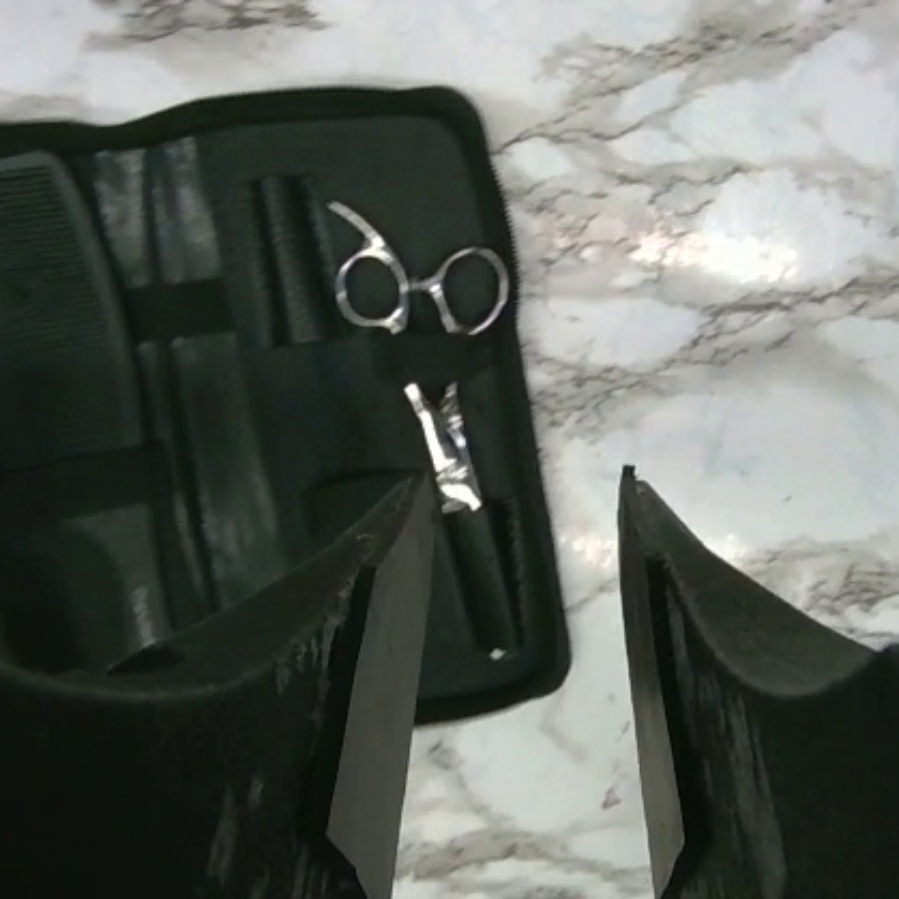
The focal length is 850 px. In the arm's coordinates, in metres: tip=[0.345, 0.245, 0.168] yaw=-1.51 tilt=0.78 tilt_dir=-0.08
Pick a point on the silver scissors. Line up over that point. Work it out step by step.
Silver scissors: at (440, 423)
Where the gripper would land: (487, 408)
Error right in the image ≈ -0.015 m
Error up in the image ≈ -0.004 m
Image right, in the arm's axes = (cos(yaw), sin(yaw)) = (cos(-1.51), sin(-1.51)) = (0.061, -0.998)
Image up, in the arm's axes = (-sin(yaw), cos(yaw)) = (0.998, 0.061)
Move = error right × image right + error up × image up = -0.015 × (0.061, -0.998) + (-0.004) × (0.998, 0.061) = (-0.005, 0.015) m
New position = tip + move = (0.345, 0.245) + (-0.005, 0.015) = (0.340, 0.260) m
Distance to move = √((-0.005)² + 0.015²) = 0.016 m
Lined up to begin with (within 0.02 m)? 0.016 < 0.02, so yes
